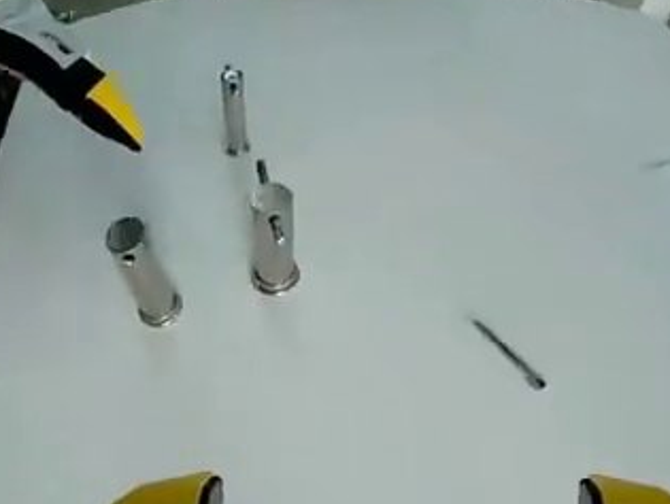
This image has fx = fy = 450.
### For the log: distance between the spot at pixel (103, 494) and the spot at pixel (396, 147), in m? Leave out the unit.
0.286

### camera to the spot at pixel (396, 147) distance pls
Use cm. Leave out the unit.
32.1

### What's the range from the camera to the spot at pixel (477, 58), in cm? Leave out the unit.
42.5

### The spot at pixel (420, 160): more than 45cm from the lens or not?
No.

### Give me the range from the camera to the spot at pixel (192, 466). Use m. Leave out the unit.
0.182

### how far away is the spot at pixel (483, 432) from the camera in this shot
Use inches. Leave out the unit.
7.9

